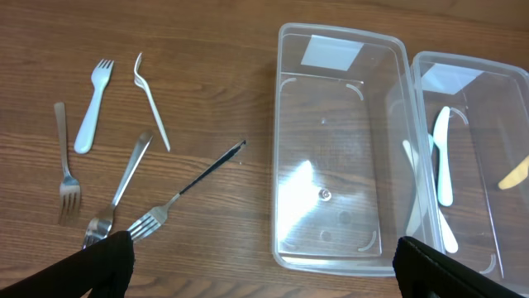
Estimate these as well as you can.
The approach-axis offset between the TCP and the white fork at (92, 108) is three hundred six millimetres.
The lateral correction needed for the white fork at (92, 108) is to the left.
